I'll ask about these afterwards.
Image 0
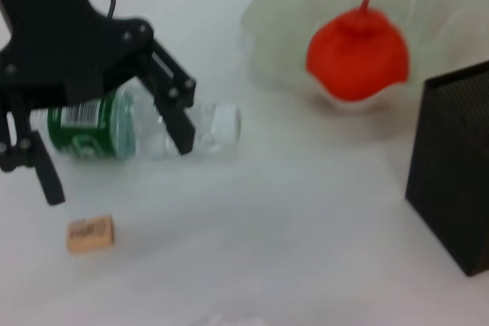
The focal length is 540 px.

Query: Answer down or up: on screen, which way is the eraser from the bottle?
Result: Down
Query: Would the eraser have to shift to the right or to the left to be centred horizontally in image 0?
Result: Right
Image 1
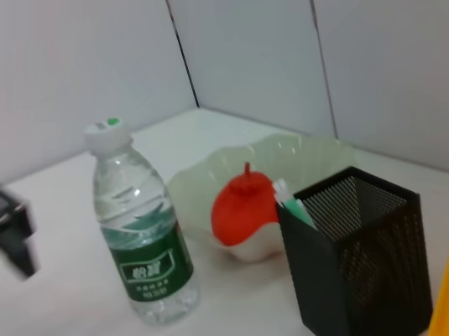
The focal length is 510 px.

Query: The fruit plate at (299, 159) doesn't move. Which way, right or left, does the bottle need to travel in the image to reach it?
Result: Right
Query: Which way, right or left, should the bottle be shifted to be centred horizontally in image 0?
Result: Right
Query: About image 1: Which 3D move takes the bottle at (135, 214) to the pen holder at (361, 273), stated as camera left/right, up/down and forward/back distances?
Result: 16.2 centimetres right, 2.5 centimetres down, 7.7 centimetres back
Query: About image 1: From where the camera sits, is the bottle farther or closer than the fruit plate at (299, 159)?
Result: Closer
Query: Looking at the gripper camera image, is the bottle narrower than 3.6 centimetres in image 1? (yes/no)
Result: No
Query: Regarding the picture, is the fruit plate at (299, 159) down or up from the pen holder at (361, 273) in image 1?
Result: Up
